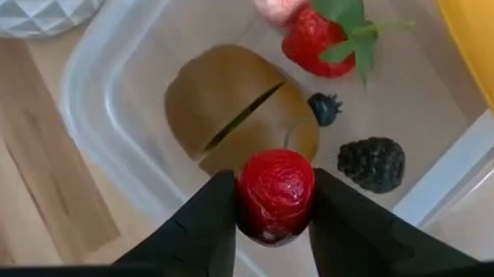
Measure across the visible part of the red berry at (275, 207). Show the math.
Actual size ≈ 2.3 cm
Endpoints: (275, 149), (275, 245)
Size in pixels = 245 - 149 = 96 px
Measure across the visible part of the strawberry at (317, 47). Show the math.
Actual size ≈ 2.1 cm
Endpoints: (302, 67), (336, 24)
Size in pixels = √((336 - 302)² + (67 - 24)²) = 55 px
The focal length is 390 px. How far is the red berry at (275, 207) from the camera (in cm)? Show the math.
Depth = focal length · actual size / size in pixels = 390 · 2.3 / 96 = 9.3 cm
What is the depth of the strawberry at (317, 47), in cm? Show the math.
Depth = focal length · actual size / size in pixels = 390 · 2.1 / 55 = 14.9 cm
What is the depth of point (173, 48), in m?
0.201
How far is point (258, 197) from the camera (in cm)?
8.9
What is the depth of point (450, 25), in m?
0.142
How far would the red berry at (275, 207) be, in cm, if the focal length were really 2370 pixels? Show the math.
Depth = focal length · actual size / size in pixels = 2370 · 2.3 / 96 = 56.8 cm
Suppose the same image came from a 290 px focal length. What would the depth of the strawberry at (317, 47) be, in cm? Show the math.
Depth = focal length · actual size / size in pixels = 290 · 2.1 / 55 = 11.1 cm
